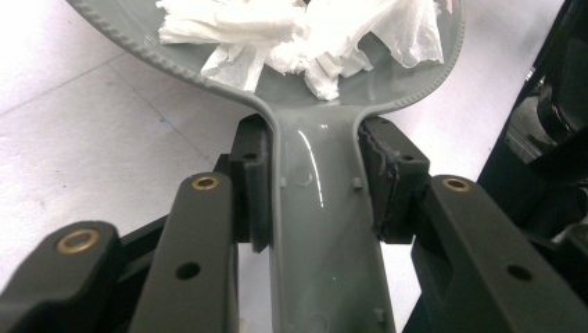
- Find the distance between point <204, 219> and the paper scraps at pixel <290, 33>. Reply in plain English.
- Looks like 9.2 cm.
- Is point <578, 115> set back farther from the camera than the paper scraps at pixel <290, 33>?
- yep
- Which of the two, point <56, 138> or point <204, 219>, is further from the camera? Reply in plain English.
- Point <56, 138>, it's more distant.
